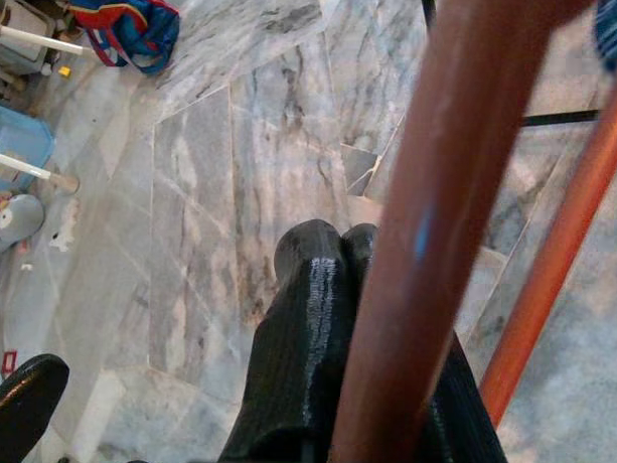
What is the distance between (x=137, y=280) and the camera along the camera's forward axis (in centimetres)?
115.8

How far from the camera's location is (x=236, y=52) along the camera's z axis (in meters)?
1.145

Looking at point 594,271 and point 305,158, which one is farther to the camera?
point 305,158

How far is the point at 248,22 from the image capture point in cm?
114.8

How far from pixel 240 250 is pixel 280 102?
15.18 inches

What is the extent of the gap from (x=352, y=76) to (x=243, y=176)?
0.359m

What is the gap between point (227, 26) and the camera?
1188 mm

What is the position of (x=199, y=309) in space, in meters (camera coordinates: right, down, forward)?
(-0.273, 0.196, 1.021)

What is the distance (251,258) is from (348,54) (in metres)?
0.531

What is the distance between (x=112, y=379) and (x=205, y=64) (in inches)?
36.99

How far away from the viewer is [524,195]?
70.7 cm

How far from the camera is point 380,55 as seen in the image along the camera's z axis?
910 millimetres

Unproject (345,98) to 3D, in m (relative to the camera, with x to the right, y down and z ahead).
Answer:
(0.085, -0.305, 0.933)

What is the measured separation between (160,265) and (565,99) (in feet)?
3.298

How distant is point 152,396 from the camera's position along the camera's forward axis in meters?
1.038

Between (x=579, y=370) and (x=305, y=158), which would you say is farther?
(x=305, y=158)

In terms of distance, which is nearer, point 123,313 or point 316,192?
point 316,192

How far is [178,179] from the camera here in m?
1.157

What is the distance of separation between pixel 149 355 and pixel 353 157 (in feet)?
2.418

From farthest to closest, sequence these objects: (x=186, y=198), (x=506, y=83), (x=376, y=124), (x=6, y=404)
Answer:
(x=186, y=198) → (x=376, y=124) → (x=6, y=404) → (x=506, y=83)

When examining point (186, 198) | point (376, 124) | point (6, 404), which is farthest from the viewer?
point (186, 198)

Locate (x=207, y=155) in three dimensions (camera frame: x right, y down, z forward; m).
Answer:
(-0.277, -0.208, 1.118)

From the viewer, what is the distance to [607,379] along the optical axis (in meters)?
0.598
